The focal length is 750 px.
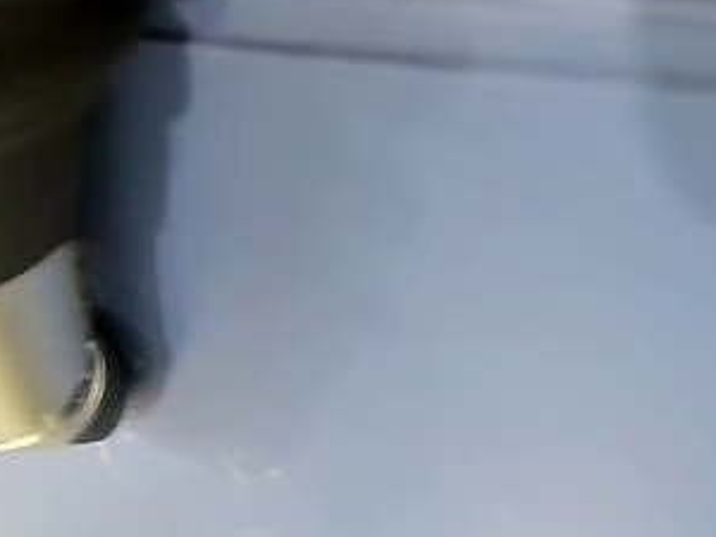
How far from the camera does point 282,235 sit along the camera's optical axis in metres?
0.085

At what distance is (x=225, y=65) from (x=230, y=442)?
2.04 inches

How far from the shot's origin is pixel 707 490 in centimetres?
8.6

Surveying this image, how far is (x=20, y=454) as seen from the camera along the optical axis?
11.4 centimetres

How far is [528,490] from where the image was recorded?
9.3cm

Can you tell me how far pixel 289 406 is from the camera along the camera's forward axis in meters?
0.097

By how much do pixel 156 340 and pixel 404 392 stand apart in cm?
3.3

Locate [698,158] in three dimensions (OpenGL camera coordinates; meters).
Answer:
(0.029, 0.010, -0.070)

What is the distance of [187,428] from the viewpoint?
10.3 cm

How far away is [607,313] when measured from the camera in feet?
0.261

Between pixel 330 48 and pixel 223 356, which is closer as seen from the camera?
pixel 330 48

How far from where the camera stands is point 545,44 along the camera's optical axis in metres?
0.067

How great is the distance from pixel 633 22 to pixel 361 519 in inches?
2.72

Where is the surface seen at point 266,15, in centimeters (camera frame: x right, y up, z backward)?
(-0.9, 2.5, -7.1)

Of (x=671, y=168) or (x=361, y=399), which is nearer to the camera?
(x=671, y=168)

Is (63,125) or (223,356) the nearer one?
(63,125)

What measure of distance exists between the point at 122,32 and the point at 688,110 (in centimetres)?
5.3

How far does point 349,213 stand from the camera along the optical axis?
8.1 centimetres

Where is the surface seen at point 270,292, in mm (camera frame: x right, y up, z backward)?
(-10, -3, -89)

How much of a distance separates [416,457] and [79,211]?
0.051 m
